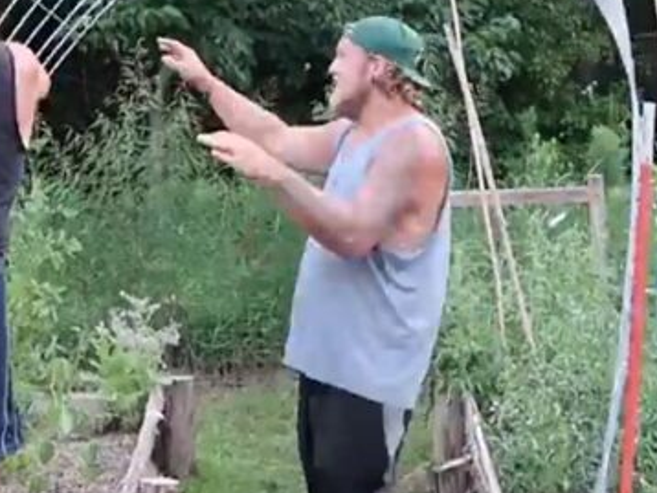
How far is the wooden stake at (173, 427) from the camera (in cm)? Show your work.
Edges: (177, 375), (174, 478)
Actual size ≈ 38.7 cm
Apparent size = √((177 - 174)² + (478 - 375)²) = 103 px
Focal length ≈ 1600 px
Distance = focal length × actual size / apparent size = 1600 × 38.7 / 103 = 601.2 cm
